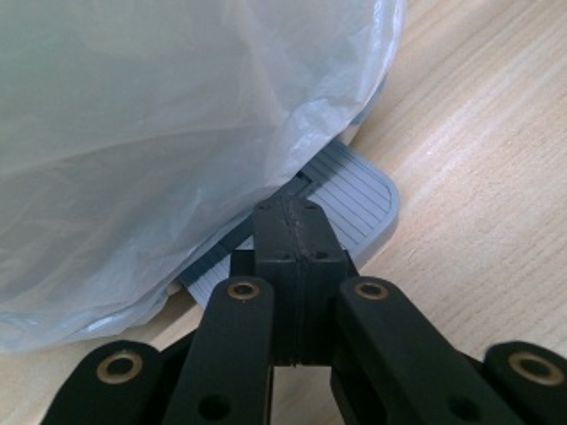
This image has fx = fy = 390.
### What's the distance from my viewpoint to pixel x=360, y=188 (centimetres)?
Approx. 12.0 cm

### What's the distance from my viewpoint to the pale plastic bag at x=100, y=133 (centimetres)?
Approx. 6.2 cm

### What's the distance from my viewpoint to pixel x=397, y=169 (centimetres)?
Approx. 13.5 cm

